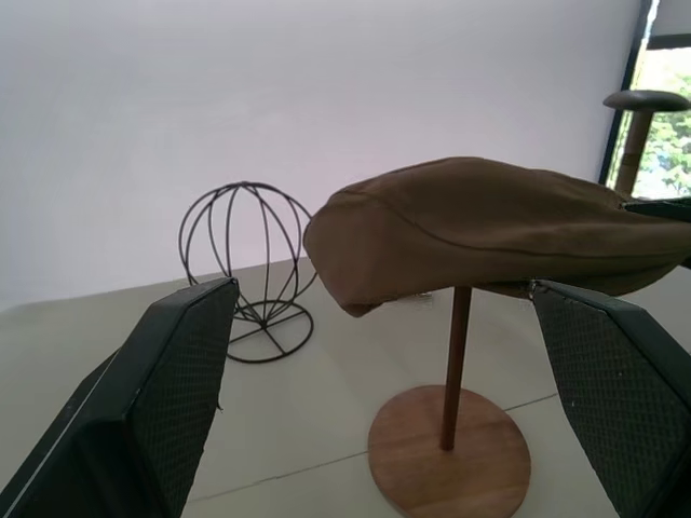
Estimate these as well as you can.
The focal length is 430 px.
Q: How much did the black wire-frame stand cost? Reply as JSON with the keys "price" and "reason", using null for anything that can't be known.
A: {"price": null, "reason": "The photo doesn't show what the stand cost, so I can't tell."}
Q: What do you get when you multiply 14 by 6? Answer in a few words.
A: Eighty-four
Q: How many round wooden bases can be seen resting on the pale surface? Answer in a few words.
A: Just one
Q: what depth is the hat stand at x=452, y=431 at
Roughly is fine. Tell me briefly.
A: It's 15 in away.
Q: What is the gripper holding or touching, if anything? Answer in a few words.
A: A brown cap
